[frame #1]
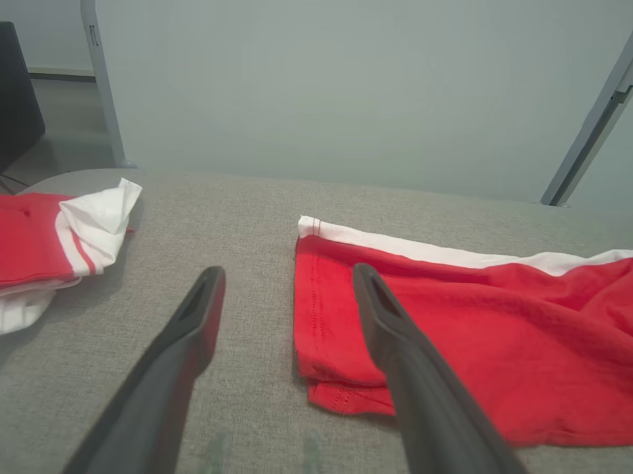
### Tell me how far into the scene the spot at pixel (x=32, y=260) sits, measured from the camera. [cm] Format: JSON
{"result_cm": 18.1}

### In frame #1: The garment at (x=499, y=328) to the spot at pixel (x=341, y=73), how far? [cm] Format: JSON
{"result_cm": 54.1}

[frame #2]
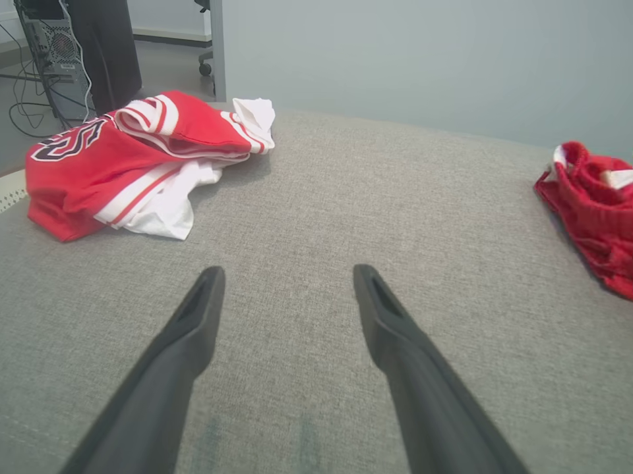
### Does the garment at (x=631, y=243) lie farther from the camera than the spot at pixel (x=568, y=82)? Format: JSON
{"result": false}

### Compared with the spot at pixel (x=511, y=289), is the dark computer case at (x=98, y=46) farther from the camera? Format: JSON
{"result": true}

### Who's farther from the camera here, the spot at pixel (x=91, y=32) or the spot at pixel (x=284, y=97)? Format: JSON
{"result": "spot at pixel (x=91, y=32)"}

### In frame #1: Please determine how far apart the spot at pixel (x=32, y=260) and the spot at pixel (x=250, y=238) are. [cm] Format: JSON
{"result_cm": 15.9}

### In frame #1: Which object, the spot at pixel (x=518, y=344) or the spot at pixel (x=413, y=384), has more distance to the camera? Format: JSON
{"result": "spot at pixel (x=518, y=344)"}

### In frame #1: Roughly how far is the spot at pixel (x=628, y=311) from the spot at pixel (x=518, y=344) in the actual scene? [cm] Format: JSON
{"result_cm": 8.4}

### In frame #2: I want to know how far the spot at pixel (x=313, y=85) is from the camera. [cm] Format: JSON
{"result_cm": 72.6}

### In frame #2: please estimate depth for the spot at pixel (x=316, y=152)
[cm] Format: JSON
{"result_cm": 33.9}

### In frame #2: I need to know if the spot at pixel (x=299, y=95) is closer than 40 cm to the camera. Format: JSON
{"result": false}

